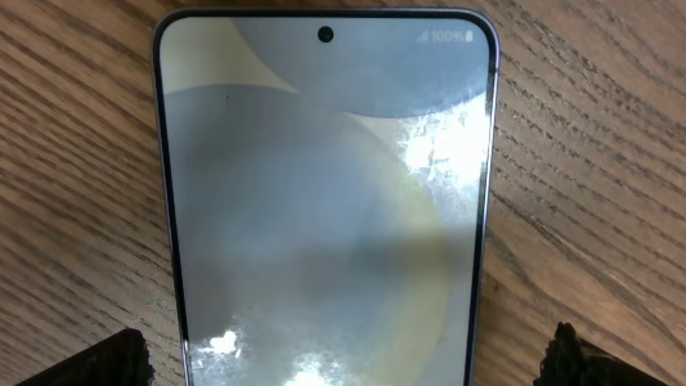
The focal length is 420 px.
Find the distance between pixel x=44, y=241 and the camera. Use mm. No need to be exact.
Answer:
110 mm.
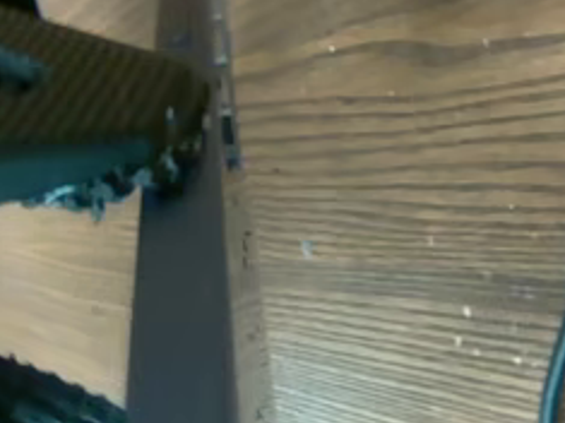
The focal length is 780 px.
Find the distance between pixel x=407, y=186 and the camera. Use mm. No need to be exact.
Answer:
228 mm.
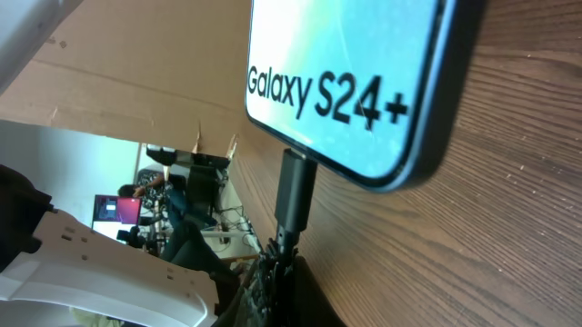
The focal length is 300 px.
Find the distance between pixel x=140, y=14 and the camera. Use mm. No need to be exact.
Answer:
685 mm.
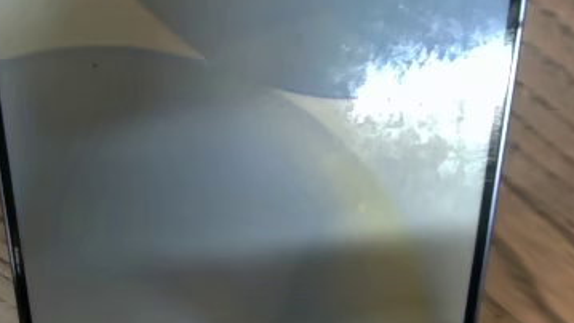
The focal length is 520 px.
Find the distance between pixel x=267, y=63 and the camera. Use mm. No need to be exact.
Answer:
74 mm.
